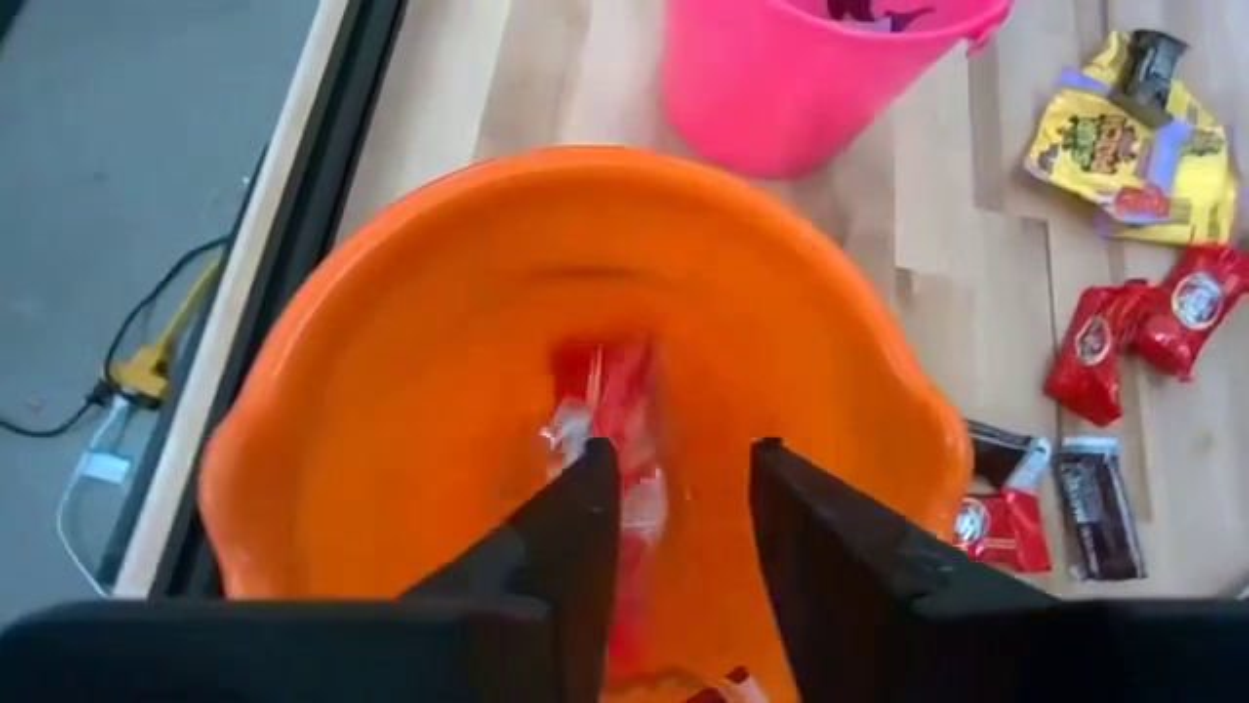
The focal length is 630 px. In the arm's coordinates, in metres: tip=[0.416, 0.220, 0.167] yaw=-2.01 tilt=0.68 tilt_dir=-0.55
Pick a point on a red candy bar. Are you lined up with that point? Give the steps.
Red candy bar: pixel (1082, 383)
Spot straight below the gripper: (622, 528)
Gap right in the image ~ 0.220 m
Gap up in the image ~ 0.066 m
Image right, in the arm's axes = (cos(yaw), sin(yaw)) = (cos(-2.01), sin(-2.01)) = (-0.425, -0.905)
Image up, in the arm's axes = (-sin(yaw), cos(yaw)) = (0.905, -0.425)
Move = gap right * image right + gap up * image up = 0.220 * (-0.425, -0.905) + 0.066 * (0.905, -0.425) = (-0.034, -0.227) m
Goal = tip + move = (0.416, 0.220) + (-0.034, -0.227) = (0.382, -0.007) m
Distance to move = sqrt((-0.034)**2 + (-0.227)**2) = 0.230 m
Lined up (within 0.02 m)? 0.230 >= 0.02, so no
